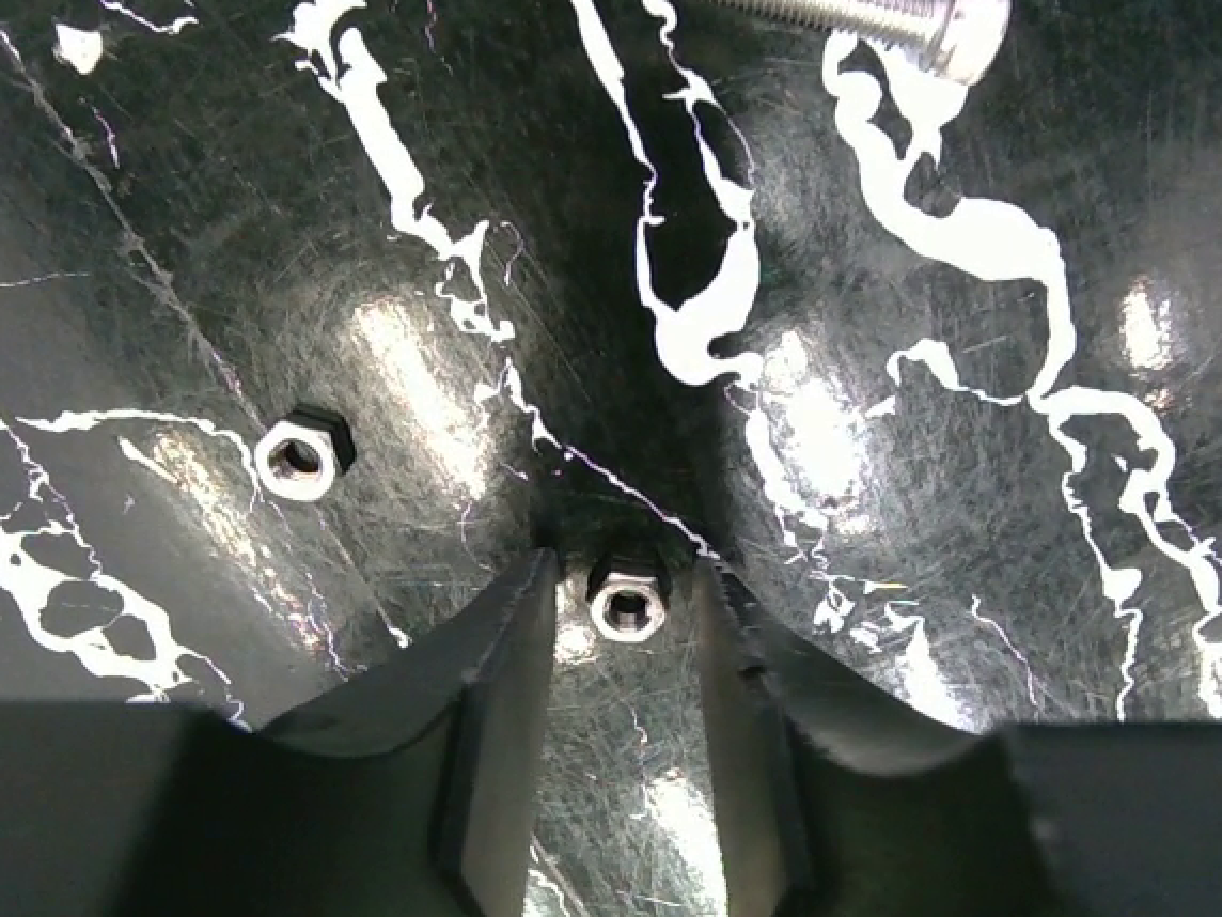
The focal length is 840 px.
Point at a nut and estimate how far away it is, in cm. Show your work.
Pixel: (306, 449)
Edges: (271, 490), (338, 416)
Size in pixels = sqrt((338 - 271)^2 + (490 - 416)^2) = 100 px
Physical size ≈ 1.7 cm
Distance from the camera = focal length * physical size / size in pixels = 840 * 1.7 / 100 = 14.3 cm
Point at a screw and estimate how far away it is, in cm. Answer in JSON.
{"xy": [953, 28], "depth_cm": 11.2}
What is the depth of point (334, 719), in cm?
7.3
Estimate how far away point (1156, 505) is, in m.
0.15
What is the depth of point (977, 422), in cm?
14.2
